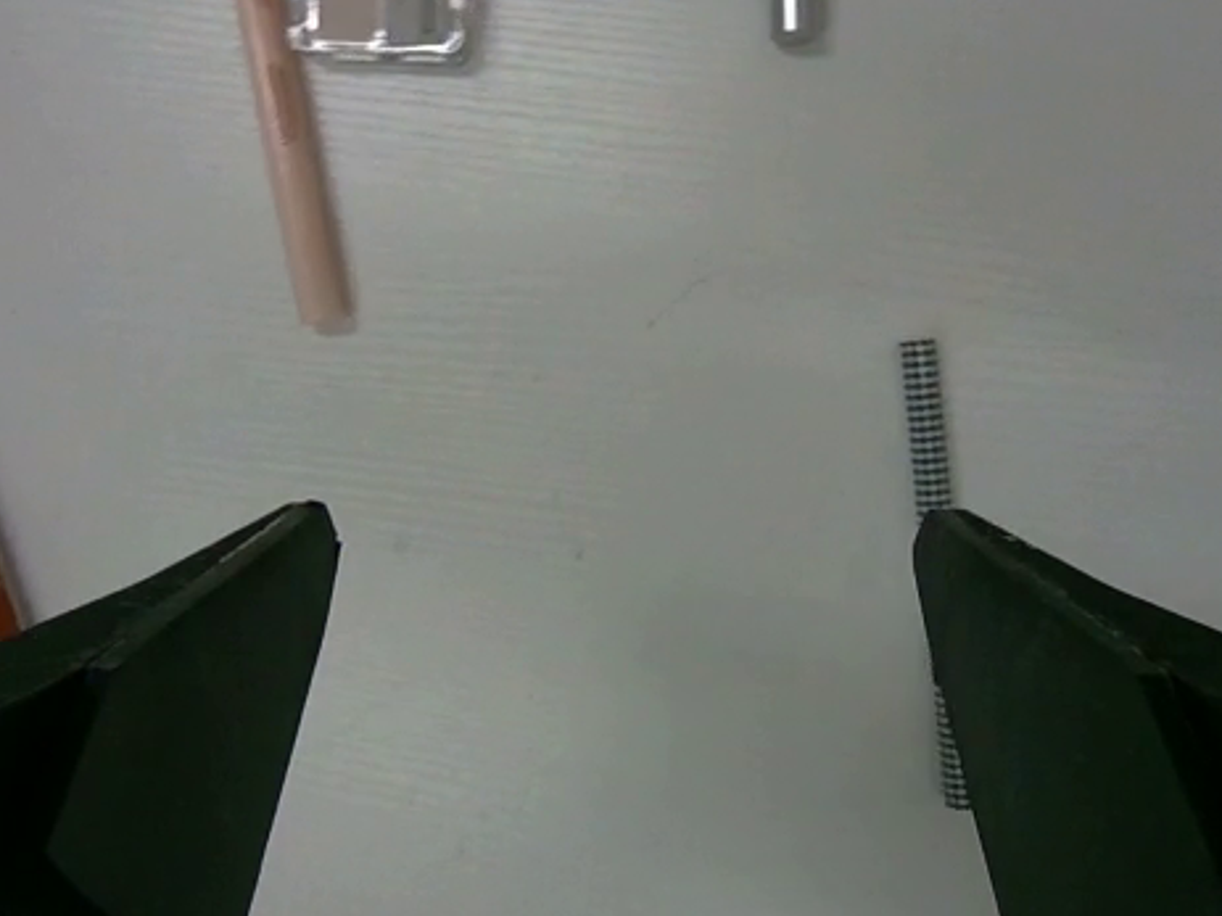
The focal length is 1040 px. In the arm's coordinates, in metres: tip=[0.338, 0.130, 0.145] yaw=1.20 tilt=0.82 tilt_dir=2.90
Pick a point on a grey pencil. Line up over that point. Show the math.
Grey pencil: pixel (925, 415)
Spot straight below the gripper: (697, 434)
Error right in the image ≈ 0.061 m
Error up in the image ≈ 0.006 m
Image right, in the arm's axes = (cos(yaw), sin(yaw)) = (cos(1.20), sin(1.20)) = (0.362, 0.932)
Image up, in the arm's axes = (-sin(yaw), cos(yaw)) = (-0.932, 0.362)
Move = error right · image right + error up · image up = 0.061 · (0.362, 0.932) + 0.006 · (-0.932, 0.362) = (0.016, 0.059) m
Goal = tip + move = (0.338, 0.130) + (0.016, 0.059) = (0.354, 0.189) m
Length of the move = √(0.016² + 0.059²) = 0.061 m
Lined up before moving (within 0.02 m)? 0.061 ≥ 0.02, so no
